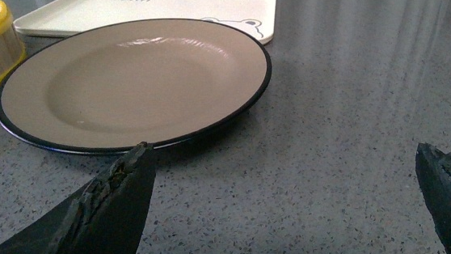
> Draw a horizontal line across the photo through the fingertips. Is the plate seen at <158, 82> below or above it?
above
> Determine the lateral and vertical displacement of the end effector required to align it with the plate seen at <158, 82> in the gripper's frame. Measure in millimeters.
103 millimetres to the left / 93 millimetres down
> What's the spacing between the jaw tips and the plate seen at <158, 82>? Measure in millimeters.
~244 millimetres
